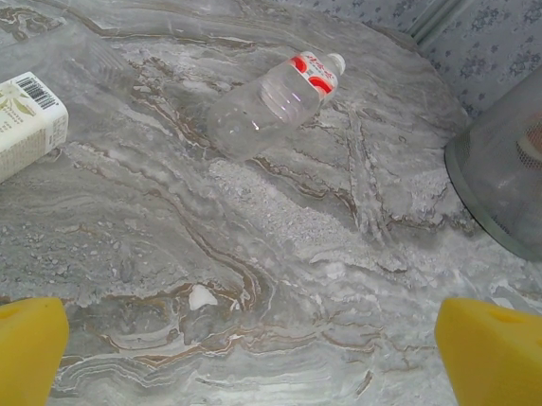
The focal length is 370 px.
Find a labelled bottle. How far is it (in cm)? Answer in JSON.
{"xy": [256, 114], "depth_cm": 31.2}
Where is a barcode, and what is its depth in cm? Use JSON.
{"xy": [33, 88], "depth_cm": 24.3}
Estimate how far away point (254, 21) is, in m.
0.511
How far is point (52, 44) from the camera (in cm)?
33.7
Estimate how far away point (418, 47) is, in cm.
72.6
